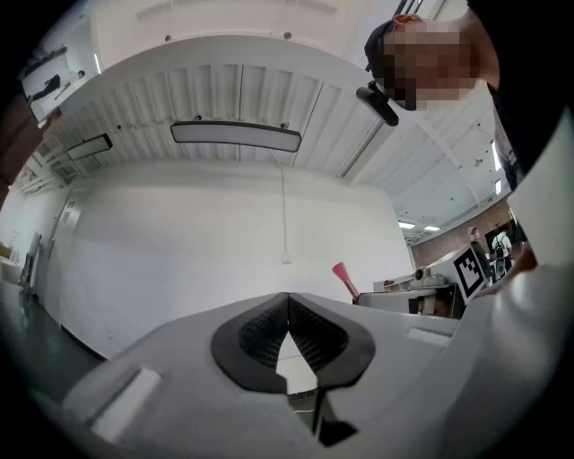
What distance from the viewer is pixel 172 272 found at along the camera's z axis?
3.480ft

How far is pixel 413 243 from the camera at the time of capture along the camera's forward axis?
4.623 meters

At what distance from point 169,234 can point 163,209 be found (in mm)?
378

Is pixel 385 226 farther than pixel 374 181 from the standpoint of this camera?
No

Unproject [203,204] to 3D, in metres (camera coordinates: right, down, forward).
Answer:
(-0.996, -0.274, 1.437)

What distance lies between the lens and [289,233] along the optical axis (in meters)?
1.536

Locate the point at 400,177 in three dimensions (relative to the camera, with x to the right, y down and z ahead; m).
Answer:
(2.234, -0.994, 2.138)

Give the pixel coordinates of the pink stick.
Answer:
(344, 279)

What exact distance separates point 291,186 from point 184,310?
6.266 ft

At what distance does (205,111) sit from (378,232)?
9.508 ft

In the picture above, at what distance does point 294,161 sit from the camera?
1.977 metres

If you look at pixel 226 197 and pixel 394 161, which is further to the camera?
pixel 394 161

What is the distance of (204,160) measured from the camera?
5.683ft

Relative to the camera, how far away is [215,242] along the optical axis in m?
1.296

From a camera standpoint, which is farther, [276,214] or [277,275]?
[276,214]

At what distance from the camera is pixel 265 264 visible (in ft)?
4.359

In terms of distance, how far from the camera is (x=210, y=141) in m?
1.151

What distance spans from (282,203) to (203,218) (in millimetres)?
966
